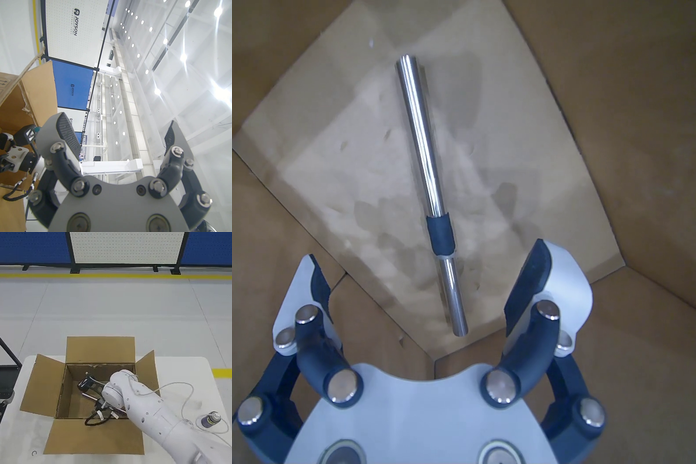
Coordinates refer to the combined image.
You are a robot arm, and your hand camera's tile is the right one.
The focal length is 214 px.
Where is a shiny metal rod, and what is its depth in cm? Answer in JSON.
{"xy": [427, 176], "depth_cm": 15.3}
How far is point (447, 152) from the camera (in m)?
0.16
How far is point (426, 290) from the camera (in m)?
0.20
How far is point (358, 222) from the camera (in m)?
0.18
